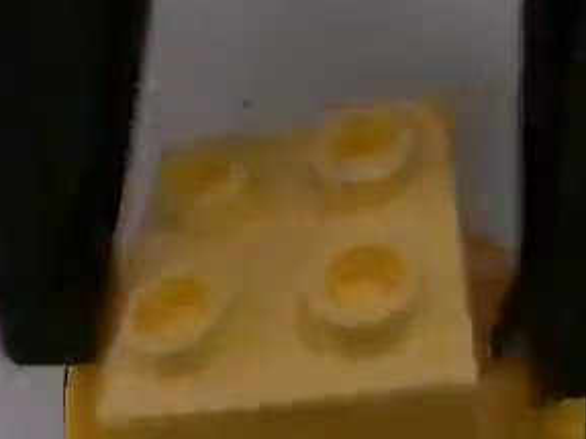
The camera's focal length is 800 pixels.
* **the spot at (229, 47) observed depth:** 172 mm
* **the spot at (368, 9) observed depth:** 181 mm
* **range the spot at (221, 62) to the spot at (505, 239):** 70 mm
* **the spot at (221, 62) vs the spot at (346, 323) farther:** The spot at (221, 62)
